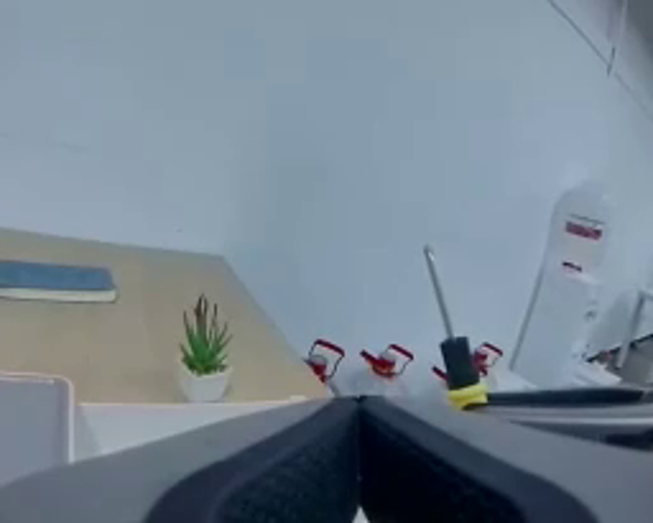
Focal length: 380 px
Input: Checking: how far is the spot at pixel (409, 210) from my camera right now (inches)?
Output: around 53.5 in
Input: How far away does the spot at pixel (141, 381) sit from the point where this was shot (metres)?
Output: around 0.460 m
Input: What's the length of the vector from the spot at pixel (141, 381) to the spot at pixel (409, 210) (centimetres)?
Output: around 109.6 cm
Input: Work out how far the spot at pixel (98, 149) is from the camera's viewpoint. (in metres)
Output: around 0.826 m
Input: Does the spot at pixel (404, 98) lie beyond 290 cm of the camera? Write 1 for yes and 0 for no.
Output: 0
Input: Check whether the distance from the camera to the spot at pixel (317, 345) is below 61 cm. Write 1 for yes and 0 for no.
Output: 0
